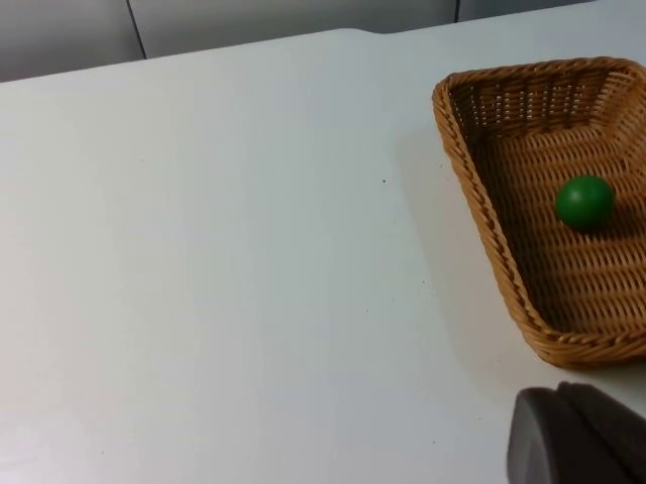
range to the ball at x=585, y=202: 484 millimeters
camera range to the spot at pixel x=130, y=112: 670 millimeters
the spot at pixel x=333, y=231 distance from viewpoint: 534 millimeters
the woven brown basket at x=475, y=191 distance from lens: 475 millimeters
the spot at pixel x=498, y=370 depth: 437 millimeters
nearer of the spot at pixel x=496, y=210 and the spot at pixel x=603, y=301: The spot at pixel x=603, y=301
